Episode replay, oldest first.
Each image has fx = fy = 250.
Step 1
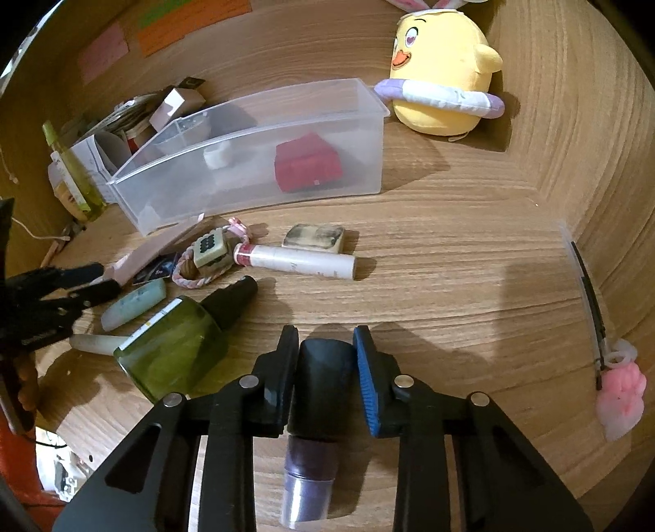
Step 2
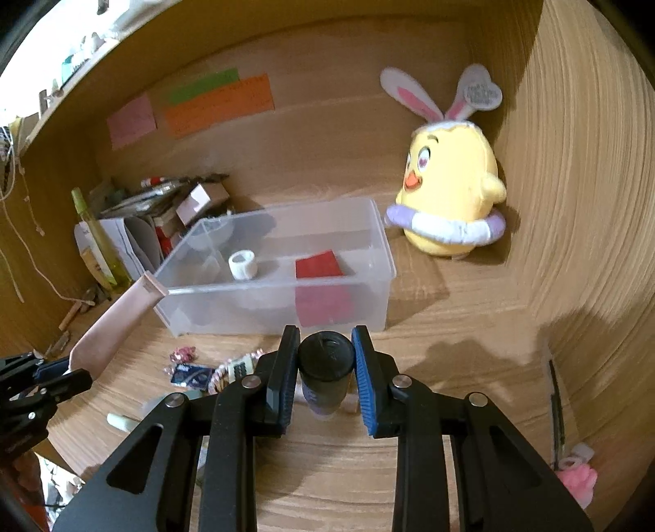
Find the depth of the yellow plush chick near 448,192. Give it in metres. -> 0.242 meters.
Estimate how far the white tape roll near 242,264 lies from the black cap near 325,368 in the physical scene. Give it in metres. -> 0.253 meters.
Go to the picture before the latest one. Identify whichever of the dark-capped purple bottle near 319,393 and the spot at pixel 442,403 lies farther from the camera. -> The dark-capped purple bottle near 319,393.
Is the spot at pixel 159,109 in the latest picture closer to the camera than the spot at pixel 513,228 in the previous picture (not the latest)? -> Nope.
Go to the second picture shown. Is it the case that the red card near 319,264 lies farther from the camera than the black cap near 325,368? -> Yep.
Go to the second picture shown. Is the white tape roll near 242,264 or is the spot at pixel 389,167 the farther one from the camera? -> The spot at pixel 389,167.
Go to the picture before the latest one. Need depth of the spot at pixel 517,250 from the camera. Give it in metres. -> 0.148 meters.
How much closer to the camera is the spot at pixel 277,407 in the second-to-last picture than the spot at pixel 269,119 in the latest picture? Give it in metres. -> 0.277 meters.
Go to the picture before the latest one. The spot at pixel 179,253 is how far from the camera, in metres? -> 0.197 meters.
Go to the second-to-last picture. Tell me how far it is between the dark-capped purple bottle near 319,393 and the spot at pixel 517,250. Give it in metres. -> 0.169 meters.
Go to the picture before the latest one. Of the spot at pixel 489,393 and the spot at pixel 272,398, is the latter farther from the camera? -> Nope.
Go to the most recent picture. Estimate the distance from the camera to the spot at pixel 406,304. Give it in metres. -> 0.267 meters.
